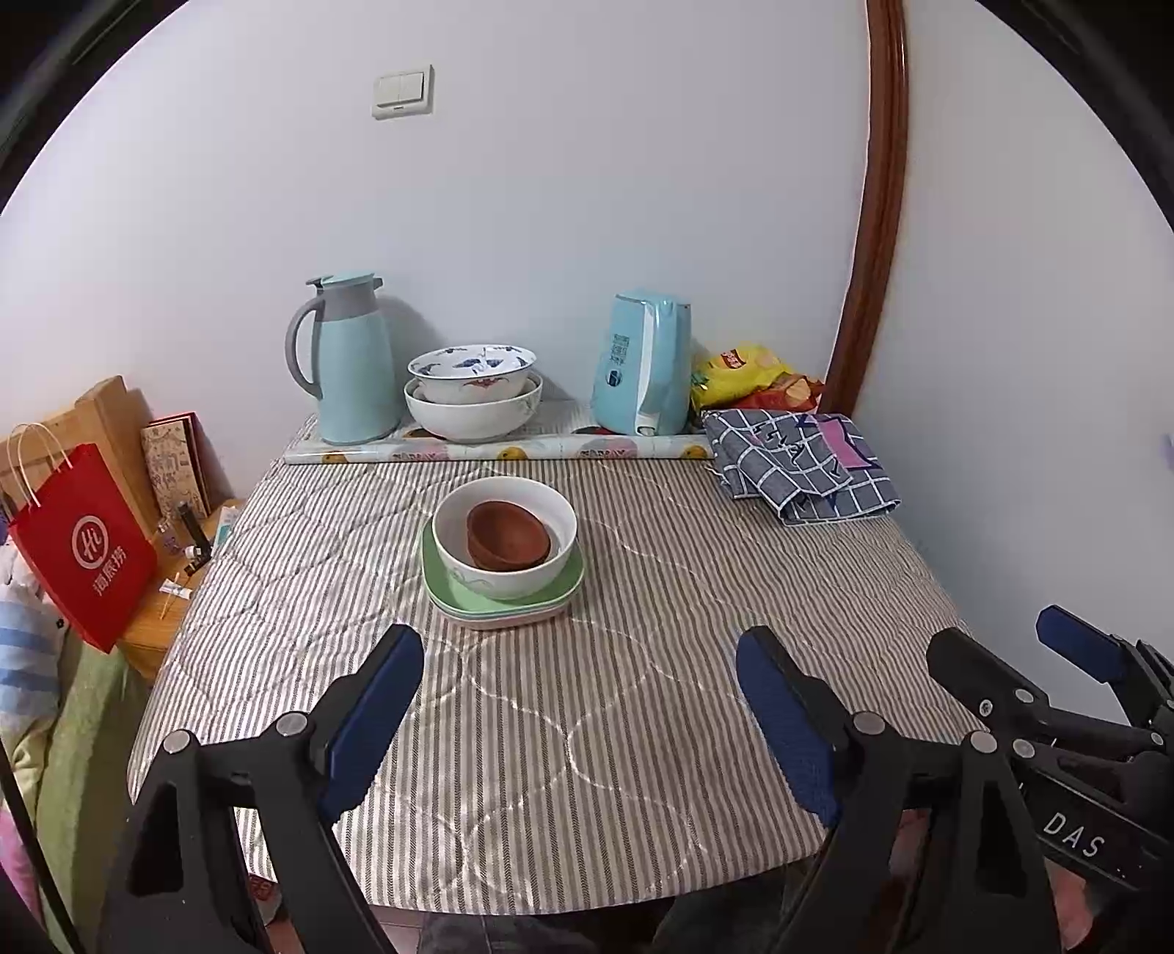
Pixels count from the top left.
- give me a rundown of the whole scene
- A table with a striped quilted cover stands against a pale wall, with a stack of dishes in the middle and a jug, bowls, a kettle and snack bags along the back. A checked cloth sits at the right rear corner, and a red paper bag is off to the left. Black gripper parts with blue pads are in the foreground.
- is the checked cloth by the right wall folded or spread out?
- folded up
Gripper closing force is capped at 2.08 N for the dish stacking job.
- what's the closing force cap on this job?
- The closing force is capped at 2.08 N.
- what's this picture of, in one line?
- A gripper's view of a cloth-covered table with stacked bowls and plates, and a light blue jug and kettle at the back.
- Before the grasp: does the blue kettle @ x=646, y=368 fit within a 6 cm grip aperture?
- no
